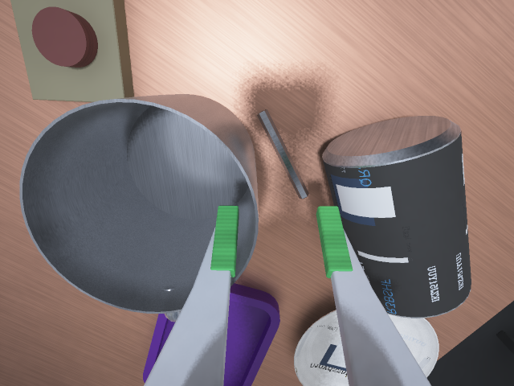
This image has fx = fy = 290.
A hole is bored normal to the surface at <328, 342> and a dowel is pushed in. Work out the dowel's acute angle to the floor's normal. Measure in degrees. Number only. 0
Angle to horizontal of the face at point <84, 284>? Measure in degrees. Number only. 89
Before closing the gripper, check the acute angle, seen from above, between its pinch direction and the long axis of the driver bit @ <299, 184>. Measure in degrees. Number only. 62
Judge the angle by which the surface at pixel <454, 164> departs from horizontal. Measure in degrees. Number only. 34
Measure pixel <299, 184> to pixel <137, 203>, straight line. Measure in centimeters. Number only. 12
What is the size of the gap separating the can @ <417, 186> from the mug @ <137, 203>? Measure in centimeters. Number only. 4
